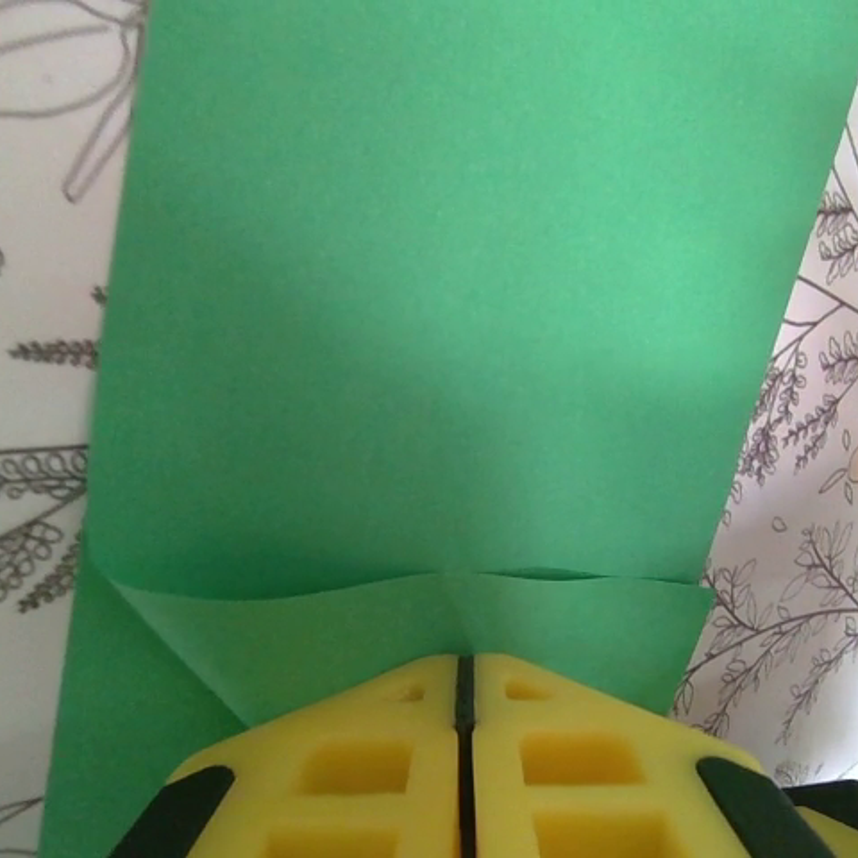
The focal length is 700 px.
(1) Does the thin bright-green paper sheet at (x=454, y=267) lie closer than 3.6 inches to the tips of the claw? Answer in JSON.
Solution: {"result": true}
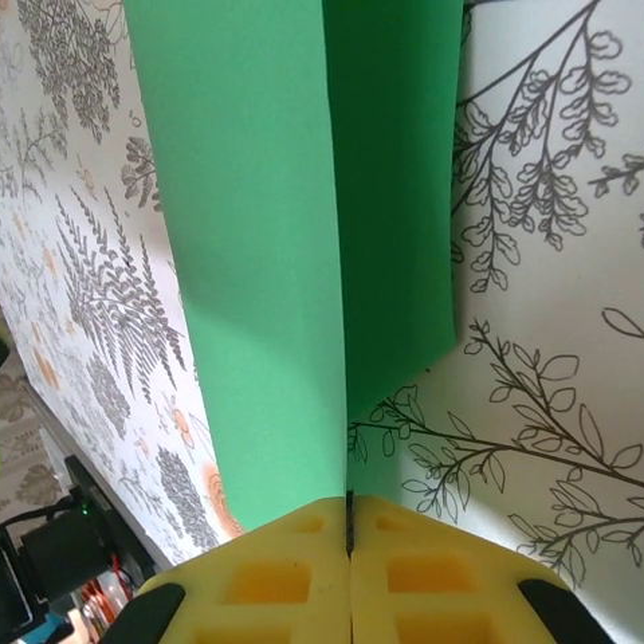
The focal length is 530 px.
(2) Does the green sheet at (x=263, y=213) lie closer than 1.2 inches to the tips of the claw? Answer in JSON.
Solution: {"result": false}
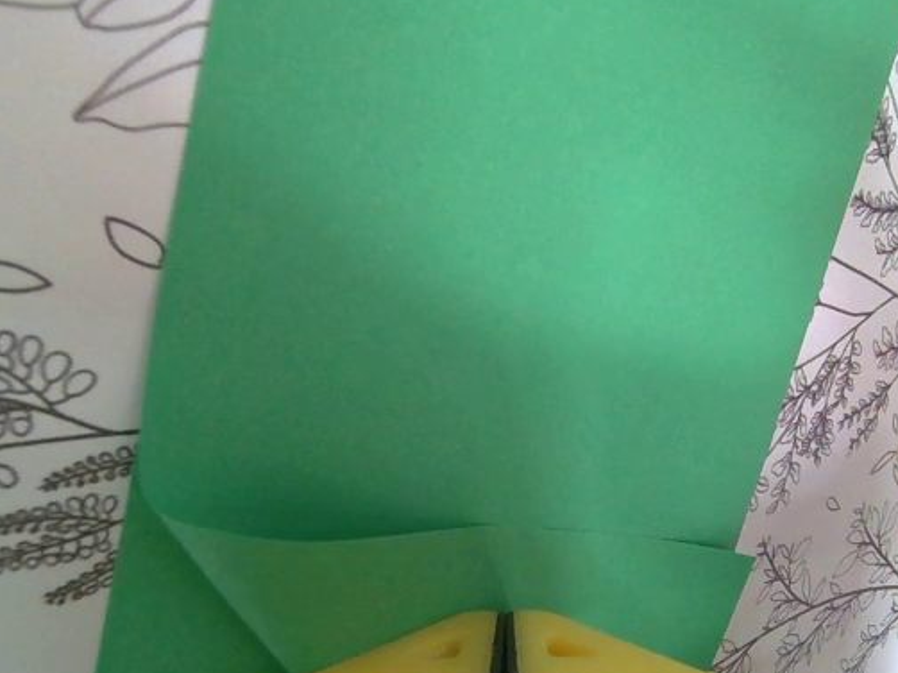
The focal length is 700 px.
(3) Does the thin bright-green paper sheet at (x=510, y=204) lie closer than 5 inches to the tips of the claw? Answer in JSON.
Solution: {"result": true}
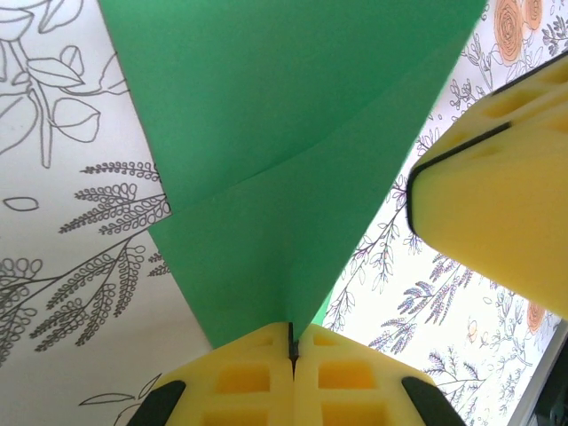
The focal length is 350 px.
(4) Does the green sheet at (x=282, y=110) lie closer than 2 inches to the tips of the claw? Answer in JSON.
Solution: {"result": false}
